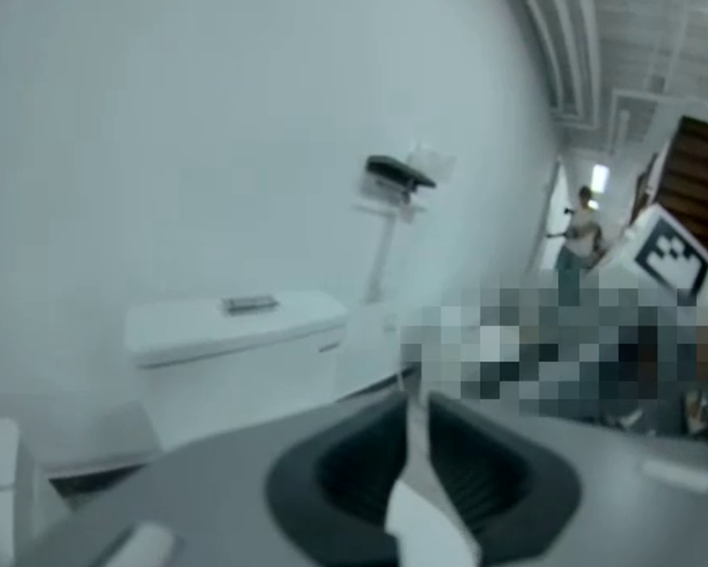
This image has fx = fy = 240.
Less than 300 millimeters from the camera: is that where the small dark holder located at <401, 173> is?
no
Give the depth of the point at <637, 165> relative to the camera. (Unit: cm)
164.6 centimeters
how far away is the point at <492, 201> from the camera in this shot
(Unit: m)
1.404 meters
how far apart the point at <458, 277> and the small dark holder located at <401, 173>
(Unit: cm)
89.4 centimeters
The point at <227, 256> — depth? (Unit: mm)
623 millimeters
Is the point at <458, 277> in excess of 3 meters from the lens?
no
